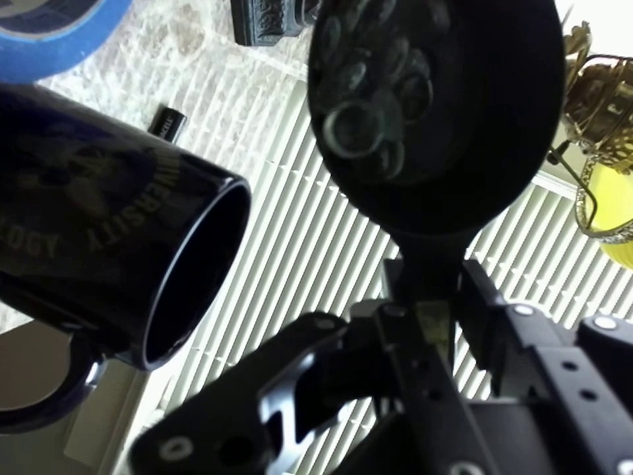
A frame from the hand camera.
1. From this vantage point, how far off is the surface at column 404, row 284?
(1) 74 millimetres
(2) 145 millimetres
(3) 38 millimetres
(4) 285 millimetres
(2)
2. how much farther is the small black battery at column 167, row 123 compared to the dark blue mug at column 47, row 177
(1) 618 millimetres
(2) 303 millimetres
(3) 73 millimetres
(4) 149 millimetres
(4)
3. Pick the farther one: the surface at column 283, row 143 or the dark ladle at column 436, row 197.
(1) the surface at column 283, row 143
(2) the dark ladle at column 436, row 197
(1)
4. Looking at this photo, is the surface at column 533, row 448 farther from the camera than the surface at column 20, row 23?
(1) No
(2) Yes
(1)
5. What's the depth to the surface at column 304, row 363?
(1) 54 millimetres
(2) 105 millimetres
(2)
